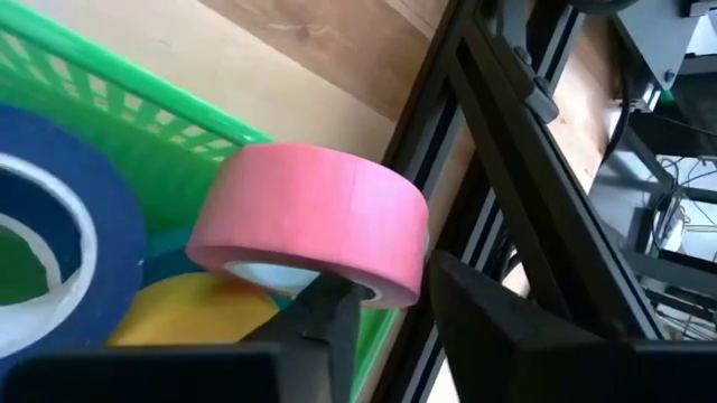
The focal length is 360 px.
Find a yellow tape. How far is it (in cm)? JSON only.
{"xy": [197, 308], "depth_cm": 9.7}
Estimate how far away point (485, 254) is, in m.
0.196
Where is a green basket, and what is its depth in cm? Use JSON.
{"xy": [148, 134], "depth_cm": 11.6}
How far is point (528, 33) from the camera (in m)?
0.191
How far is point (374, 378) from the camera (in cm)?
19.5
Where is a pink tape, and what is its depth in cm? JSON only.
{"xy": [312, 208], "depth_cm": 7.2}
